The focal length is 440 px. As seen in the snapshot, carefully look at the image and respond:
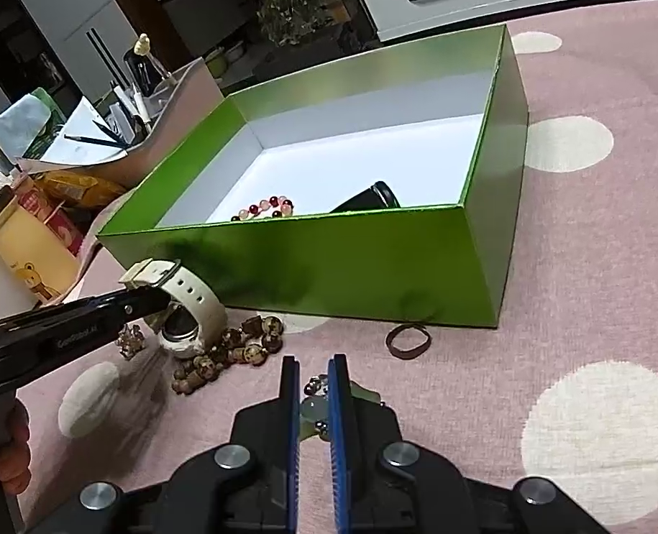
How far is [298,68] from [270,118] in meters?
1.479

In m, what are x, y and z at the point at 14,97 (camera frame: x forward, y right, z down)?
(2.968, -2.774, -1.486)

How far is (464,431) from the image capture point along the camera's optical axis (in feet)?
0.550

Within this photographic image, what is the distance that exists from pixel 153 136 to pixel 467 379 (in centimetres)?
46.6

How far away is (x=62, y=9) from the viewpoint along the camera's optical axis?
2.193 metres

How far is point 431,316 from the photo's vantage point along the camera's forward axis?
0.207 metres

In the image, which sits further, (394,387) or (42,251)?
(42,251)

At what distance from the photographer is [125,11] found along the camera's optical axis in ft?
7.135

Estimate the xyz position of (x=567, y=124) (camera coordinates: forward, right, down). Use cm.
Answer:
(27.4, 17.2, -10.1)

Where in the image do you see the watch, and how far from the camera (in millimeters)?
(187,300), 239 millimeters

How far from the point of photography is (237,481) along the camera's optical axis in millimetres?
71

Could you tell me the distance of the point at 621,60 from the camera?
30.1 cm

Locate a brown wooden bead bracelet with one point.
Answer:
(230, 358)

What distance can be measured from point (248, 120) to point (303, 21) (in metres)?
1.685

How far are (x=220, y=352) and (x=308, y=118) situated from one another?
0.245 metres

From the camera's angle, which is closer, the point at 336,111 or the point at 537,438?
the point at 537,438

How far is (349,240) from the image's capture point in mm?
188

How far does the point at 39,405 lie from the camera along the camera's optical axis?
1.021 feet

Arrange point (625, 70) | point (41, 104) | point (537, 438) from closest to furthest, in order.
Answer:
point (537, 438)
point (625, 70)
point (41, 104)
